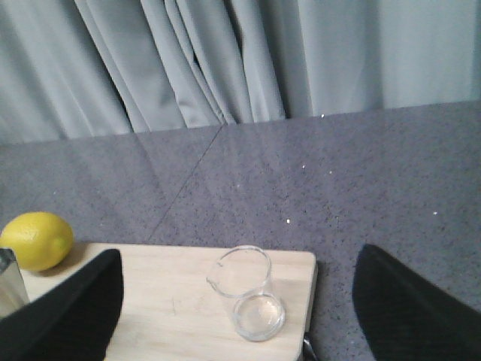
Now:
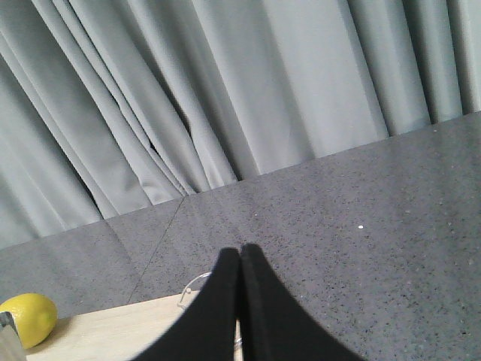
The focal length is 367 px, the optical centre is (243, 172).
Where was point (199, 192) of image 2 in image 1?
[240, 123]
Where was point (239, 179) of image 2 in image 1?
[287, 116]
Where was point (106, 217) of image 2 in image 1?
[136, 131]
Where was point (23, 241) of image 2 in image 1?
[49, 138]
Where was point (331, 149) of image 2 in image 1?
[407, 100]
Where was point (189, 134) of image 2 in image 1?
[240, 53]
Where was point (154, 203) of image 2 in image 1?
[189, 125]
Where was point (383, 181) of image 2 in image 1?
[471, 158]
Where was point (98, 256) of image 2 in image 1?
[124, 175]
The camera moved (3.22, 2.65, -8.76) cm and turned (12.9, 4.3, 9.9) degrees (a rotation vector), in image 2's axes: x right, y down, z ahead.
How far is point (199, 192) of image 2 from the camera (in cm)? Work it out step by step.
In image 1: (240, 123)
Lens distortion: small
With the camera's turn undone = (240, 123) rotated by (-12.9, -4.3, -9.9) degrees = (211, 209)
Shift in y = 209 − 192 = 17 px
Pixels from centre = 209 − 172 = 37 px
Depth = (focal length × move down − pixels from centre × move ahead) ÷ shift = (367 × 2.65 − 37 × (-8.76)) ÷ 17 = (972.55 − (-324.12)) ÷ 17 = 1296.67 ÷ 17 = 76.3 cm
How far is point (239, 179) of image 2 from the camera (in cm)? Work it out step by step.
In image 1: (287, 116)
Lens distortion: small
With the camera's turn undone = (287, 116) rotated by (-12.9, -4.3, -9.9) degrees = (256, 195)
Shift in x = 256 − 239 = 17 px
Pixels from centre = 256 − 243 = 13 px
Depth = (focal length × move right − pixels from centre × move ahead) ÷ shift = (367 × 3.22 − 13 × (-8.76)) ÷ 17 = (1181.74 − (-113.88)) ÷ 17 = 1295.62 ÷ 17 = 76.2 cm
